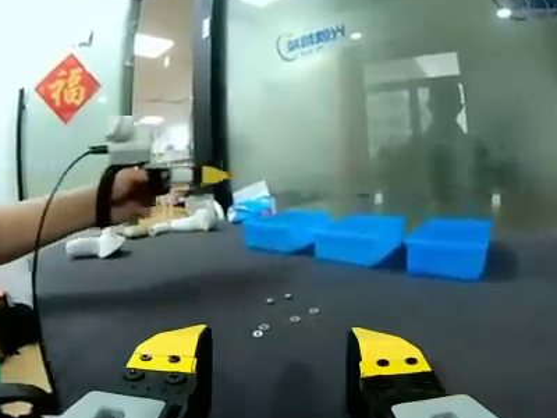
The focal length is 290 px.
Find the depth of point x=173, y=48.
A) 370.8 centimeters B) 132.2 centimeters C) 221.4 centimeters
B
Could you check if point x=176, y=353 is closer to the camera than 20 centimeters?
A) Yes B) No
A
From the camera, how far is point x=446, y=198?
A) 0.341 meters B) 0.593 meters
B
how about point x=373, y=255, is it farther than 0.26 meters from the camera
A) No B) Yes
B
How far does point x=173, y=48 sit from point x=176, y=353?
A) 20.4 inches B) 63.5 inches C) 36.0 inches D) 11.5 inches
B
